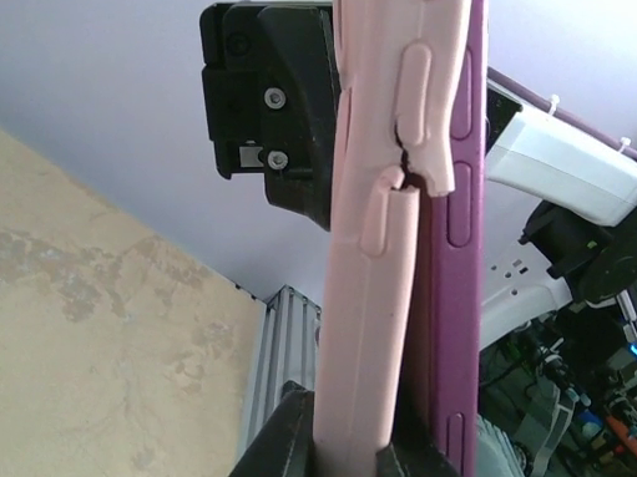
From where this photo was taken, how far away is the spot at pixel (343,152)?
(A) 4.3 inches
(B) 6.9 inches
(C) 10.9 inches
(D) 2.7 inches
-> D
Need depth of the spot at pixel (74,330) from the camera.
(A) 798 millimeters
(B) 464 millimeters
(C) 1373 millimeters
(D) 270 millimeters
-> B
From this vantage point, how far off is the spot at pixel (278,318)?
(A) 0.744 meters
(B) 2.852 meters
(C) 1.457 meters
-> A
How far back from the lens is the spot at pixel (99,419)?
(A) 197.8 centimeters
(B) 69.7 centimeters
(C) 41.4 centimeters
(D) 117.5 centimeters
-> C
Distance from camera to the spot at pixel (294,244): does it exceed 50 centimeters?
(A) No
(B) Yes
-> B
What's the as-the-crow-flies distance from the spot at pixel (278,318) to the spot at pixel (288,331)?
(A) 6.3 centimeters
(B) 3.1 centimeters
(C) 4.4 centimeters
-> B
